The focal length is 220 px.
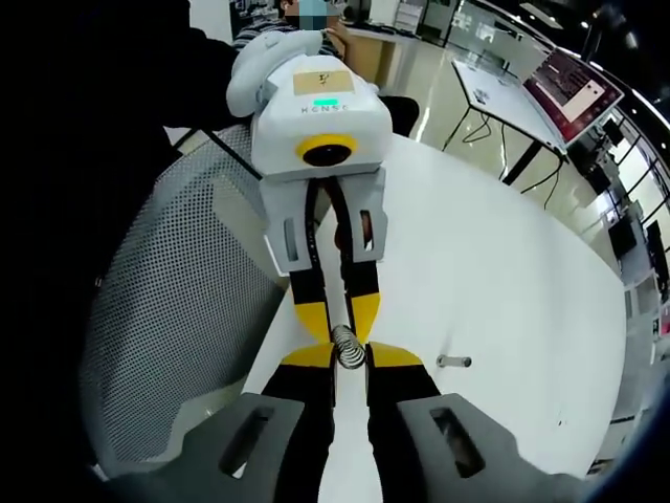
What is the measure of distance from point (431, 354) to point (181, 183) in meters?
0.321

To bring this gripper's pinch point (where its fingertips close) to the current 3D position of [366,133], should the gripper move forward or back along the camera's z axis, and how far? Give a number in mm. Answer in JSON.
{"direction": "back", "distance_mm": 42}

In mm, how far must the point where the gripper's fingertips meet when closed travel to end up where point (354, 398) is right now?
139

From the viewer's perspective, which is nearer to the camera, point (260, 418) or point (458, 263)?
point (260, 418)

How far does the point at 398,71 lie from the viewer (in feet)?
5.561

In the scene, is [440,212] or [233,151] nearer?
[233,151]

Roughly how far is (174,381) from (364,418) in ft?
0.724

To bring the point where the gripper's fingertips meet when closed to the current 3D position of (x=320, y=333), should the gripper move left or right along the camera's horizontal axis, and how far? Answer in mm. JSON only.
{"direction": "left", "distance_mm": 19}

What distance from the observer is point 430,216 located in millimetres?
330

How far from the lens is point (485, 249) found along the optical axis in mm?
312

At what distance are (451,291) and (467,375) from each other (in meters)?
0.121

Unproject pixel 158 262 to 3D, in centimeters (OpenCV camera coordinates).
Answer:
(-15.9, 1.2, 14.2)

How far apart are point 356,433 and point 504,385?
224mm

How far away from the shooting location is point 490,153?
5.189 ft

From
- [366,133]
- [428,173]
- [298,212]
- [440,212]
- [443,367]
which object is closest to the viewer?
[366,133]

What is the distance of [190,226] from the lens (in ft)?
0.531

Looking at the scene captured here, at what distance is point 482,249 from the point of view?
0.311 meters

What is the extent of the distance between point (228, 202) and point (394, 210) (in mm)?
234

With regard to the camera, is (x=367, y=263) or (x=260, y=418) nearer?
(x=260, y=418)

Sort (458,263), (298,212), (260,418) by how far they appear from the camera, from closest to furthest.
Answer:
(260,418), (298,212), (458,263)

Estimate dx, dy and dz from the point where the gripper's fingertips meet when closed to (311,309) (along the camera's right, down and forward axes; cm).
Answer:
(-2.5, -2.2, 1.6)

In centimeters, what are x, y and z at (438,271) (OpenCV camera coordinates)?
(13.2, 3.2, 28.9)

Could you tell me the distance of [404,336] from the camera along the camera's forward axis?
248mm

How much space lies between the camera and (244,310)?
241 millimetres

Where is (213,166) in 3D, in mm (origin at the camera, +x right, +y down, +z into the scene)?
(-113, -71, 158)

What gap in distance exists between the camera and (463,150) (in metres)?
1.557

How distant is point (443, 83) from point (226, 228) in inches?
121.87
